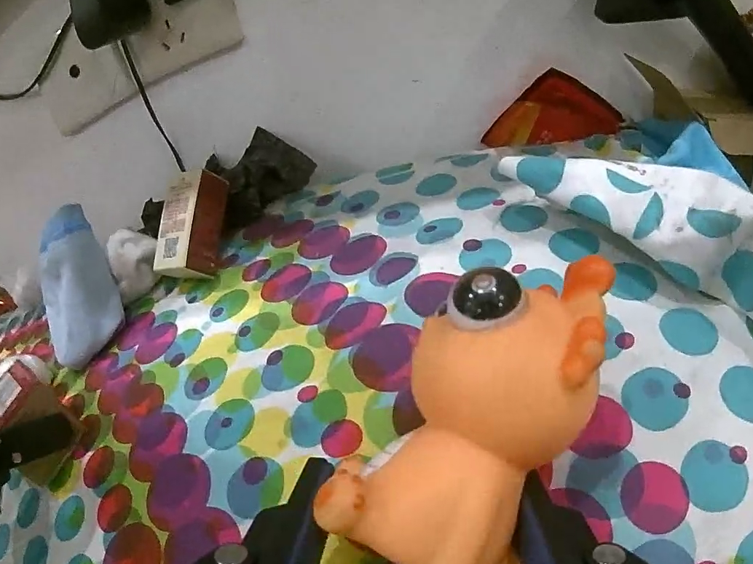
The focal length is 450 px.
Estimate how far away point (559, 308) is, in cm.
9.1
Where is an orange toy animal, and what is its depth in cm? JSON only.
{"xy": [506, 361], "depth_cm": 8.7}
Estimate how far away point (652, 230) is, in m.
0.146
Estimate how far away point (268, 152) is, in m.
0.271
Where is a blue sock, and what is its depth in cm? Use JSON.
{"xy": [86, 311], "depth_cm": 21.2}
